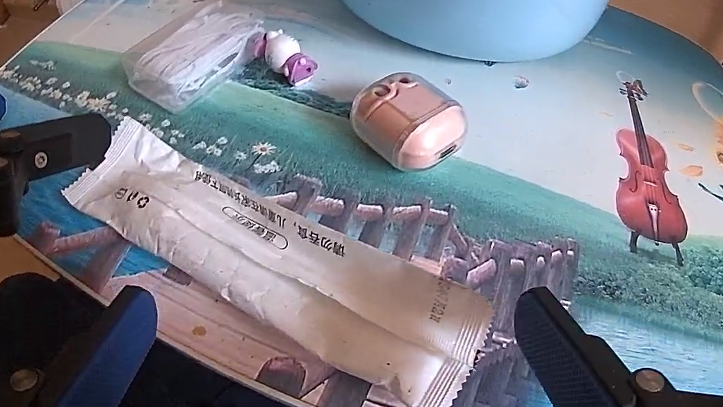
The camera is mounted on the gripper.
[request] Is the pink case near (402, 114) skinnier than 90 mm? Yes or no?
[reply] yes
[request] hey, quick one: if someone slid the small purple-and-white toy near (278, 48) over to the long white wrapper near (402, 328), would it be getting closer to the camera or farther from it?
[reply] closer
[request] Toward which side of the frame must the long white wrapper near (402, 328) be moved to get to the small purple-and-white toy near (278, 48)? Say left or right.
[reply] left
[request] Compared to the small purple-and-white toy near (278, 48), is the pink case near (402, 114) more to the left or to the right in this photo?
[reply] right
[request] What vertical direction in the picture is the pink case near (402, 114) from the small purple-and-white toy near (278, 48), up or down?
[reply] down
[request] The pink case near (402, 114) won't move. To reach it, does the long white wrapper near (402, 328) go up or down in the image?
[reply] up
